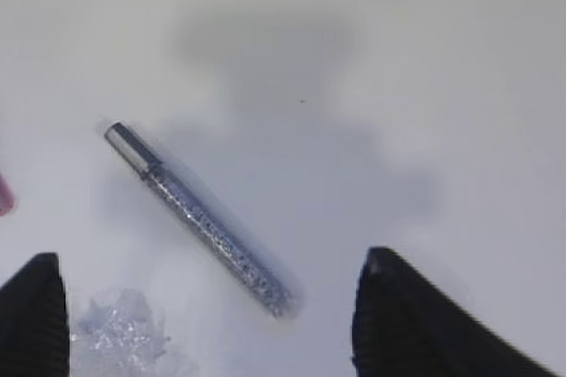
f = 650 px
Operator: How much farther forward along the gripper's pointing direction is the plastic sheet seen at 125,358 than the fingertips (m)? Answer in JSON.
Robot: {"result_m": 0.147}
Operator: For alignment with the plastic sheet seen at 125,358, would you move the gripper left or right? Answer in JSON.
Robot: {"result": "left"}
